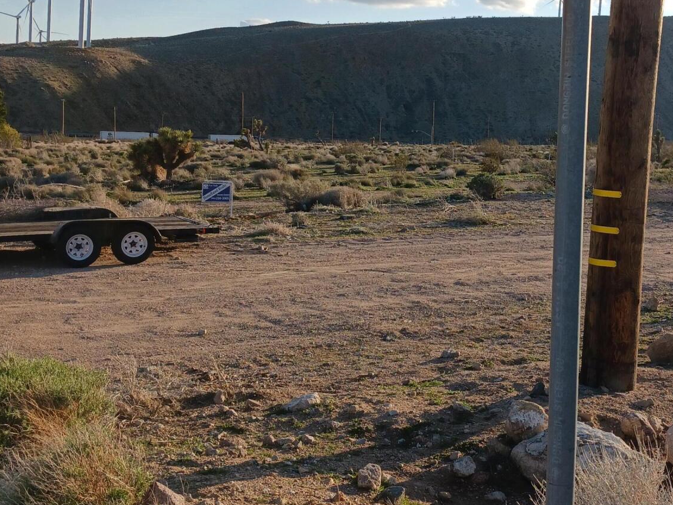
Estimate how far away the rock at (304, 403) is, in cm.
495.0
